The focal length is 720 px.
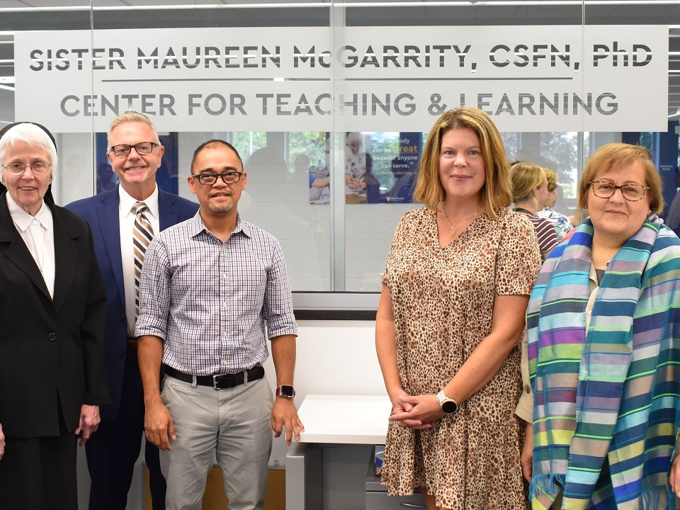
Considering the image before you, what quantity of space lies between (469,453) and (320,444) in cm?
152

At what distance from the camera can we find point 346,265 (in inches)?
156

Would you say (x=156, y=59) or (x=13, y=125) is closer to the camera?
(x=13, y=125)

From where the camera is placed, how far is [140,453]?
3225mm

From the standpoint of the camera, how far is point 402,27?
3.95m

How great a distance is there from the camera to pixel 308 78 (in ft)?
13.0

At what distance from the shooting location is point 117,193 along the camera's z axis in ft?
9.34

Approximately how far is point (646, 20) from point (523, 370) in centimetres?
263

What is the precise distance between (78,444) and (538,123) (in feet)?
9.14

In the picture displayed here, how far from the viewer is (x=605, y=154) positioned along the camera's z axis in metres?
1.96

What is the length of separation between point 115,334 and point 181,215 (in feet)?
1.74

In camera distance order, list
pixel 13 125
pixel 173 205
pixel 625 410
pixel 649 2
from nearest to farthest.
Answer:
pixel 625 410 → pixel 13 125 → pixel 173 205 → pixel 649 2

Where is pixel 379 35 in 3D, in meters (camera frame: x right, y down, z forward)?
(0.21, -1.20, 3.95)

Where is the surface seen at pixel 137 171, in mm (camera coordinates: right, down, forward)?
(-777, -319, 2758)

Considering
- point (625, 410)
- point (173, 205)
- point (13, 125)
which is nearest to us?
point (625, 410)

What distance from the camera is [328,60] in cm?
397

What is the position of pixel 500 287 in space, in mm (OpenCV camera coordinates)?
(461, 93, 2086)

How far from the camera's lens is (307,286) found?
3951mm

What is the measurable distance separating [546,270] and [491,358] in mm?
292

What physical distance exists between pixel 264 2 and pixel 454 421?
9.12ft

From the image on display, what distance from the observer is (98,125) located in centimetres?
407

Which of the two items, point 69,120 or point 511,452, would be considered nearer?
point 511,452
